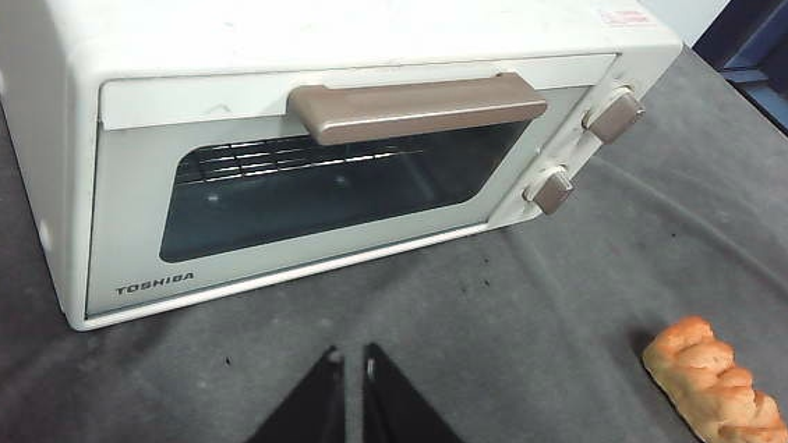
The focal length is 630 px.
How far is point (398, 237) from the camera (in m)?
0.444
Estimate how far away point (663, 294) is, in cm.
56.0
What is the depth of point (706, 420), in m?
0.445
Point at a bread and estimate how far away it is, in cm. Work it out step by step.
Position in the image: (714, 389)
Opposite edges: (685, 421), (746, 370)
Span in the image = sqrt((746 - 685)**2 + (421 - 370)**2) = 80 px
True span ~ 5.6 cm
Distance = focal length * true span / span in the image = 630 * 5.6 / 80 = 44.1 cm
